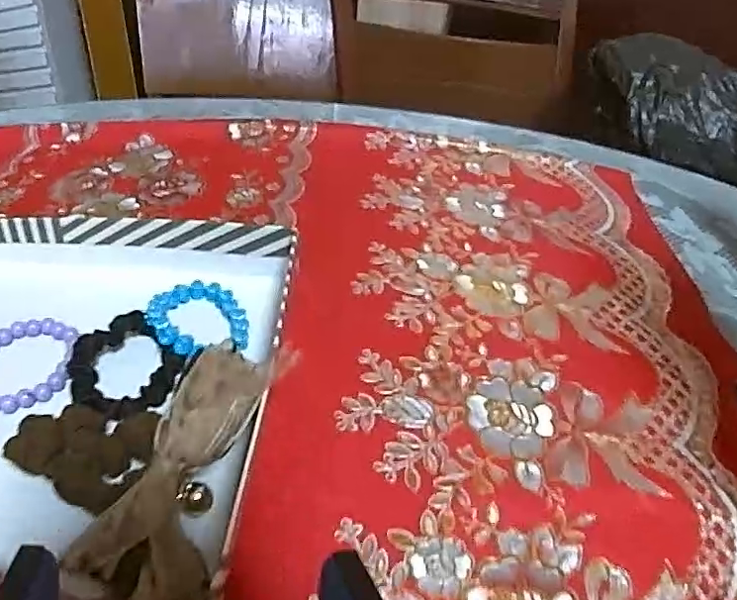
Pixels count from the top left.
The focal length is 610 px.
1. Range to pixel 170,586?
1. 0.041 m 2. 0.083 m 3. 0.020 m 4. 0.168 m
4
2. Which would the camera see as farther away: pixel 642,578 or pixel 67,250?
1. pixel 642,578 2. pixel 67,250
2
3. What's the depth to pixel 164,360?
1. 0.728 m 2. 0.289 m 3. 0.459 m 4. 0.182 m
2
